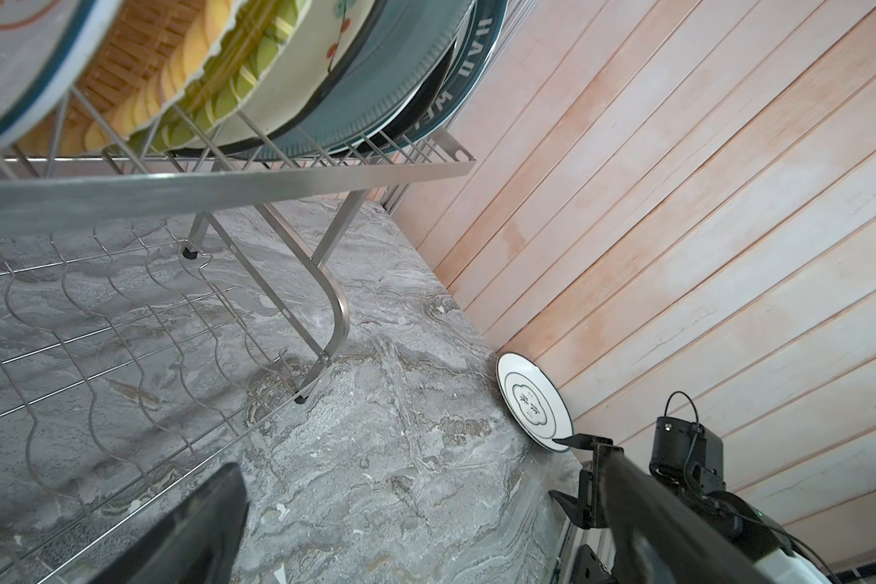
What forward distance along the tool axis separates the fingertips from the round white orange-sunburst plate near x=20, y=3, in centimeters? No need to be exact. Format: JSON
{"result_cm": 7}
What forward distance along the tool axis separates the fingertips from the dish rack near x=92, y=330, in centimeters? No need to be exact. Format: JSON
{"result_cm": 23}
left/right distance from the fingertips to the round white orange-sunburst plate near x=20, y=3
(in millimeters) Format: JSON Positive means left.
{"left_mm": 118}
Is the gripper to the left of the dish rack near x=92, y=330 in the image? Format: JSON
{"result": false}
